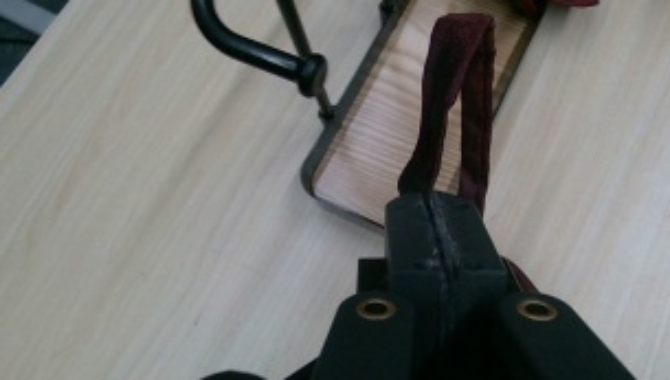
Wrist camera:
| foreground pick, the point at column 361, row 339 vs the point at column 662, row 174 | The point at column 361, row 339. |
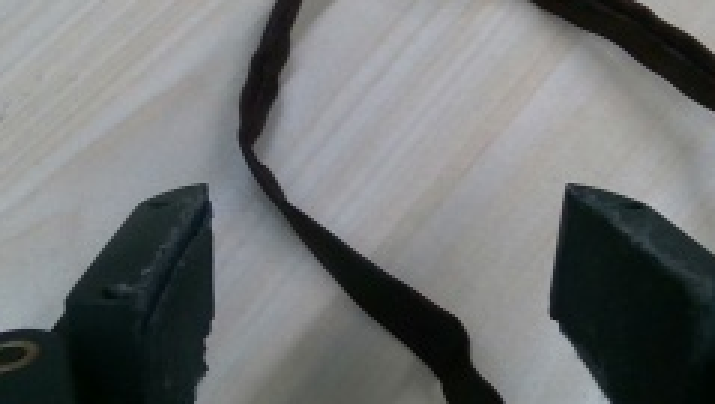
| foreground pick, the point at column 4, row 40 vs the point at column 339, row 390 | The point at column 339, row 390. |
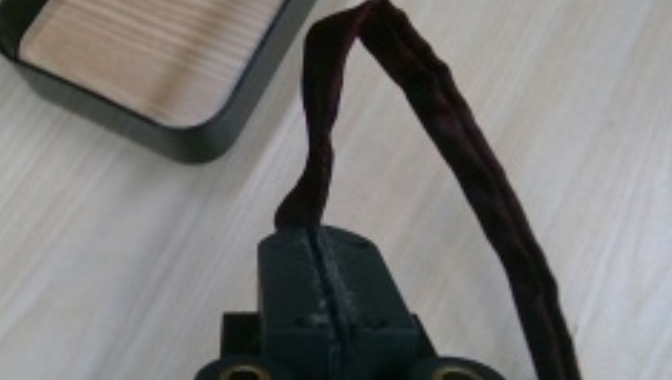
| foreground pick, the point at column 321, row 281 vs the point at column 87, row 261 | The point at column 321, row 281. |
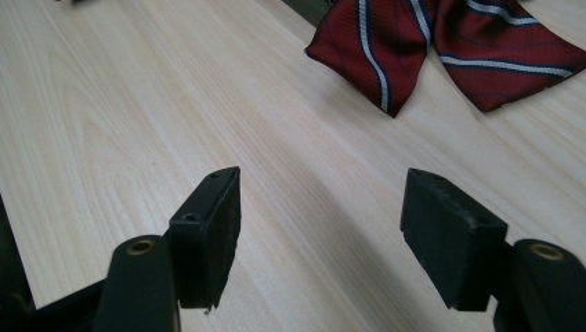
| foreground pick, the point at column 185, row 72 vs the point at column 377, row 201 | The point at column 377, row 201. |
